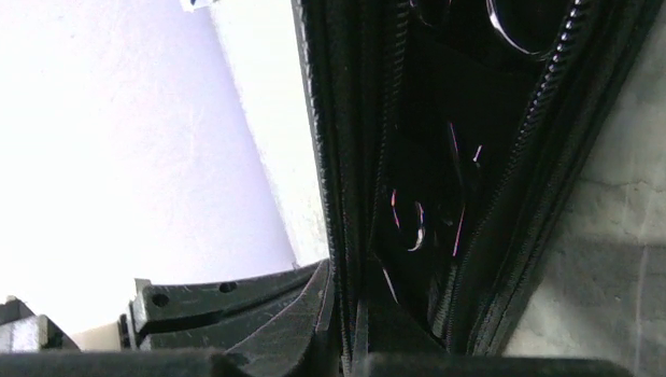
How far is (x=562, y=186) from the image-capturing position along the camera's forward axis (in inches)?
3.77

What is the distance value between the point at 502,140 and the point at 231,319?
17.9 cm

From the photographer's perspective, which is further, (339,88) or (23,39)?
(23,39)

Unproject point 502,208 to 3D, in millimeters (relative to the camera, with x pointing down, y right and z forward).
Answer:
(5, 39, 105)

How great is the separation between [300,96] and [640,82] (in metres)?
0.269

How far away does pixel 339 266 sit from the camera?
107 mm

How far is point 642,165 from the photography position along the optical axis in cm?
7.8

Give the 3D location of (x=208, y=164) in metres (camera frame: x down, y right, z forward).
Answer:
(-0.038, -0.198, 0.771)

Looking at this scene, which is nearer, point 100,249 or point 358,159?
point 358,159

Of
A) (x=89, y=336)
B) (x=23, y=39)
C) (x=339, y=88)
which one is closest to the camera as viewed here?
(x=339, y=88)

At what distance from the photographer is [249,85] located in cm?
58.6

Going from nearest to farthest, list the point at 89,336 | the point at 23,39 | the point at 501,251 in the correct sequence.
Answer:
the point at 501,251, the point at 89,336, the point at 23,39

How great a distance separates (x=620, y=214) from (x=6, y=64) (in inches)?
32.36

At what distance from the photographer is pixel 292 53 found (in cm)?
31.1

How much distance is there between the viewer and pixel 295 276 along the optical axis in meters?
0.248

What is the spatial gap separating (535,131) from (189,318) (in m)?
0.195

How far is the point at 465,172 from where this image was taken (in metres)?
0.112

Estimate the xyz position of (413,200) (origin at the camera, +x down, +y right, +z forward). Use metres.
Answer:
(0.004, 0.023, 0.130)

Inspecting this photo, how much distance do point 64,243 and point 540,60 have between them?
2.584 ft

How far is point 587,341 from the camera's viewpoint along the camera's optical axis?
10.8 centimetres

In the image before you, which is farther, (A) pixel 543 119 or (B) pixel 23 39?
(B) pixel 23 39

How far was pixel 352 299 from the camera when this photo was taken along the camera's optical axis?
0.103 meters

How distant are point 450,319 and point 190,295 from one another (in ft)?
0.492
